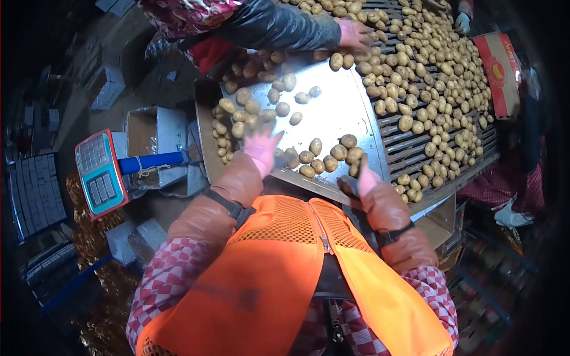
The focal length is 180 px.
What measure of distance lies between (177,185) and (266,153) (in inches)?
34.14

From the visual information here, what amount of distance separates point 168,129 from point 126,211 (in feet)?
4.475

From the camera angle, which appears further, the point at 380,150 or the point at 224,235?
the point at 380,150

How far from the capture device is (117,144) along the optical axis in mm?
728

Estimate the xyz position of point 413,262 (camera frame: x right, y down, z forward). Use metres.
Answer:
(0.272, 0.184, 0.262)

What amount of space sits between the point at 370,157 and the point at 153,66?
1.791 metres

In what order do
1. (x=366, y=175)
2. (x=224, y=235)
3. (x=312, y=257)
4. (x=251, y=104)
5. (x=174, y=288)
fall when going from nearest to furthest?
(x=174, y=288) < (x=312, y=257) < (x=224, y=235) < (x=366, y=175) < (x=251, y=104)

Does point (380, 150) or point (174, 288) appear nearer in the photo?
point (174, 288)

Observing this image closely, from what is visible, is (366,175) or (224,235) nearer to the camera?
(224,235)

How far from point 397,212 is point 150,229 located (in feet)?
5.445

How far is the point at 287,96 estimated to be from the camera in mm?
520

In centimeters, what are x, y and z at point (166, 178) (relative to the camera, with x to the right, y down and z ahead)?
(-56.8, 3.2, 79.8)

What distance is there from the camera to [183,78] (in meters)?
1.205

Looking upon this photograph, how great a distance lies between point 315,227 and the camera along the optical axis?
11.28 inches

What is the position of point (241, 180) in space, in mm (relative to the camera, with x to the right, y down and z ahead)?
(-81, 18, 389)

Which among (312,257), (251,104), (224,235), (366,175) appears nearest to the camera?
(312,257)

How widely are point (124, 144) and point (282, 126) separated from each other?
0.855m

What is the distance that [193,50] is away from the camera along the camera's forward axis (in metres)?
0.404

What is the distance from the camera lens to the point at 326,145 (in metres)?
0.536

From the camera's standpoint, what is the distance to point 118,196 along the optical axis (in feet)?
1.237

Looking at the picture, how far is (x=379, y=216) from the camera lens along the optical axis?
1.190ft

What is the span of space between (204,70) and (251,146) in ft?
1.046

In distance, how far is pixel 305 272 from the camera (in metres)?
0.177
